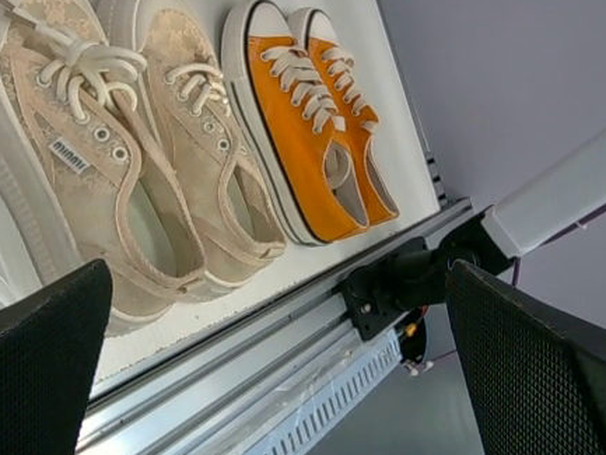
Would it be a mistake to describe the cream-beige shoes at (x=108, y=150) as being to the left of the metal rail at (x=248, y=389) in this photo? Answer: No.
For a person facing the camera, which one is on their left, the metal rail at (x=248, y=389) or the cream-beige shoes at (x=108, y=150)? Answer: The metal rail.
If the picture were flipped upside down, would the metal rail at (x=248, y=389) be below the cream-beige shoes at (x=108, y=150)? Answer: No.
